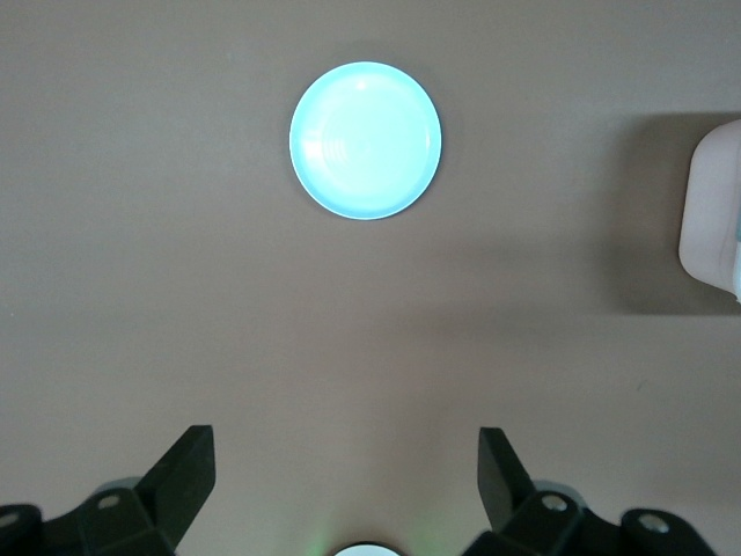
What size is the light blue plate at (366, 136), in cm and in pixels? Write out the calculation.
Physical span: about 18.7 cm
Edges: (365, 61), (365, 219)
Span in the image = 219 - 61 = 158 px
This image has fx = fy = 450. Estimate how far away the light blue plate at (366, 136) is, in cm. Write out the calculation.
Distance from the camera = focal length * physical span / span in the image = 450 * 18.7 / 158 = 53.3 cm
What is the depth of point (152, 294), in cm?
60.9
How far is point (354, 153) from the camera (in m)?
0.56
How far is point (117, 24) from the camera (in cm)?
54.1
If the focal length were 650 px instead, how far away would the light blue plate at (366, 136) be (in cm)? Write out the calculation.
Distance from the camera = focal length * physical span / span in the image = 650 * 18.7 / 158 = 76.9 cm
